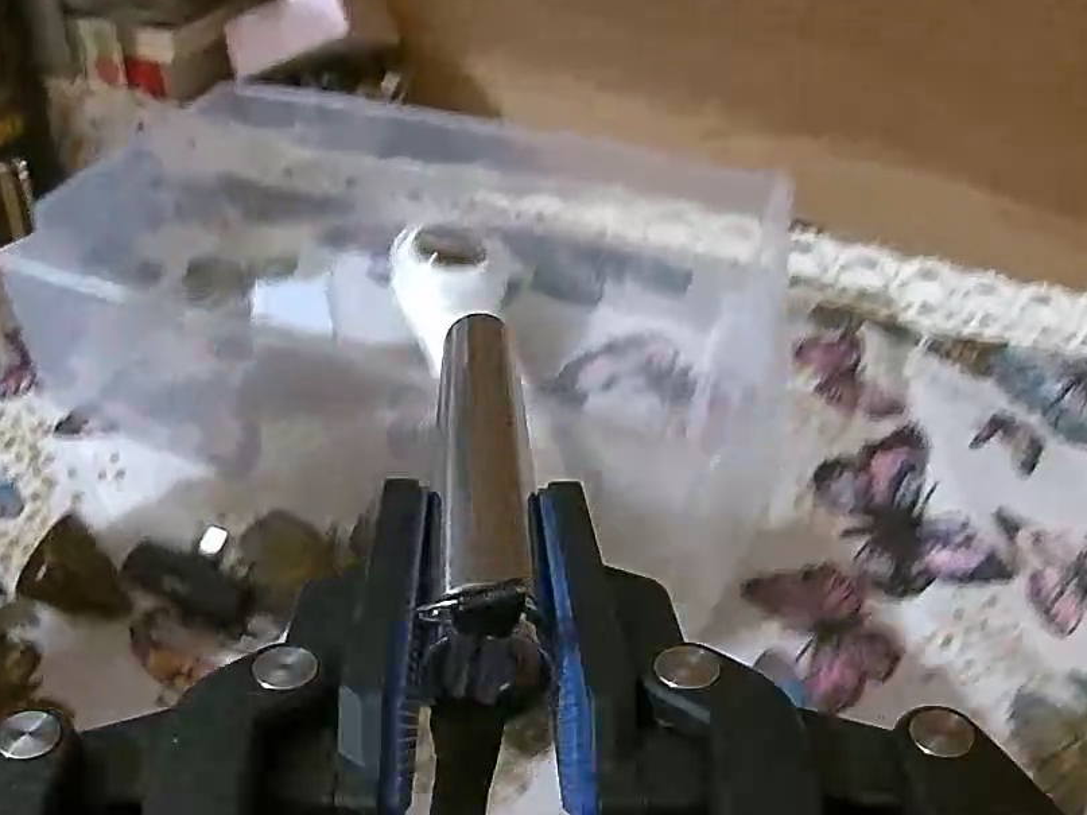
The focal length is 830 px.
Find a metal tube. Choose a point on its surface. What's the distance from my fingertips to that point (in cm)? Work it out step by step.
Where the fingertips would meet: pixel (482, 539), depth ≈ 12.9 cm
Metal tube: pixel (482, 481), depth ≈ 12.1 cm
Ahead = object depth - fingertip depth = 12.1 - 12.9 = -0.8 cm
Right of the fingertips ≈ 0.0 cm
Down from the fingertips ≈ -1.1 cm
Straight-line distance = sqrt(ahead^2 + right^2 + down^2) = sqrt((-0.8)^2 + 0.0^2 + (-1.1)^2) = 1.4 cm
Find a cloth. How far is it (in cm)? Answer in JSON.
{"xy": [1006, 530], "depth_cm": 24.9}
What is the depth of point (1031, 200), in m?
0.384
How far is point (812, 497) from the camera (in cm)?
26.9
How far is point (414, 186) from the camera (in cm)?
40.5
